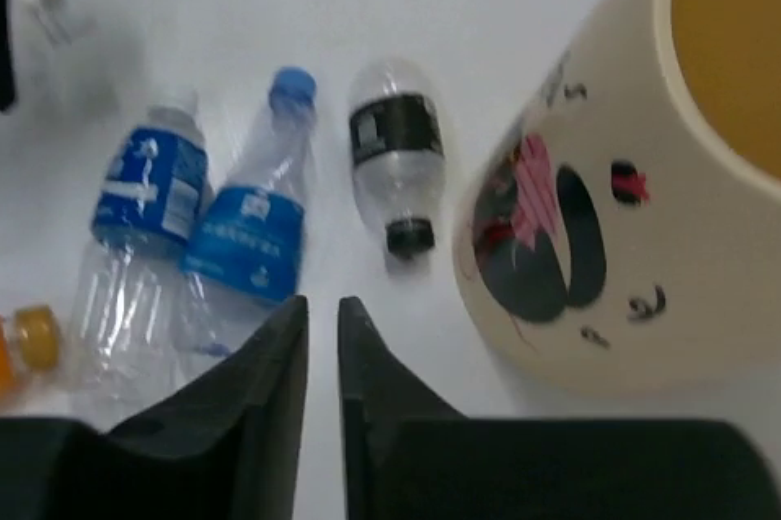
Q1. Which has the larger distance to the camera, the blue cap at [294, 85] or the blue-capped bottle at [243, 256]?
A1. blue cap

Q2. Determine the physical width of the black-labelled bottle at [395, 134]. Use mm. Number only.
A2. 60

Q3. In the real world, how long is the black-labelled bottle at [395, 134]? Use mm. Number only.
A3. 142

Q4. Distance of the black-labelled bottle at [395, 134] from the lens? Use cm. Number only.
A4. 42.0

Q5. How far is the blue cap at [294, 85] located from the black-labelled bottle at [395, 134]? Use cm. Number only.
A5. 8.5

